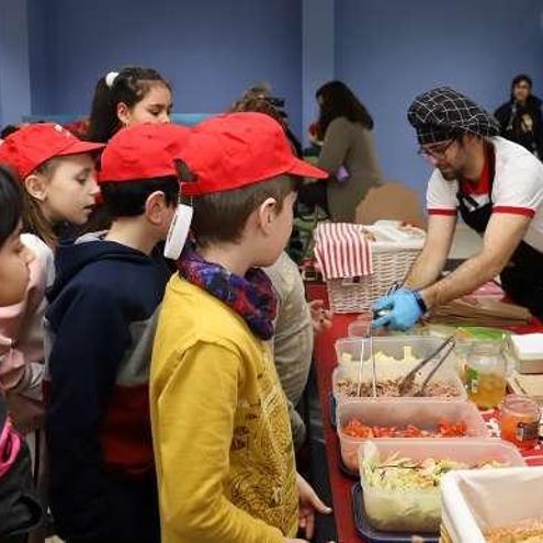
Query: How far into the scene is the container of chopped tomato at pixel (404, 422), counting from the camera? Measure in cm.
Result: around 214.6 cm
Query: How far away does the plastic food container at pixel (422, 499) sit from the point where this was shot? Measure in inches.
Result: around 70.1 in
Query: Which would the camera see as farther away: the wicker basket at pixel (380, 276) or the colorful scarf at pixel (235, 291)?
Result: the wicker basket
